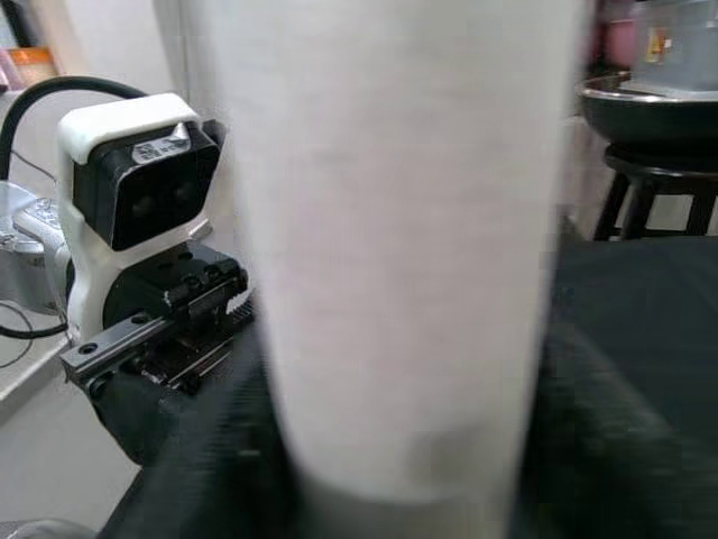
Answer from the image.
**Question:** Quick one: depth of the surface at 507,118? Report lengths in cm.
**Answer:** That's 4.9 cm.

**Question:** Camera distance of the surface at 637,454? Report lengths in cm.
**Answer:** Maybe 5.6 cm.

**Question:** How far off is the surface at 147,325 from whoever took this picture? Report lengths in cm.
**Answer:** I'd estimate 15.8 cm.

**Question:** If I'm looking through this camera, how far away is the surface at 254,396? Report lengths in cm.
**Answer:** Somewhere near 6.0 cm.

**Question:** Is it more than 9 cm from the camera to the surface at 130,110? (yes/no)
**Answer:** yes

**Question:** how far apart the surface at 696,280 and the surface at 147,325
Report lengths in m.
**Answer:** 0.379 m

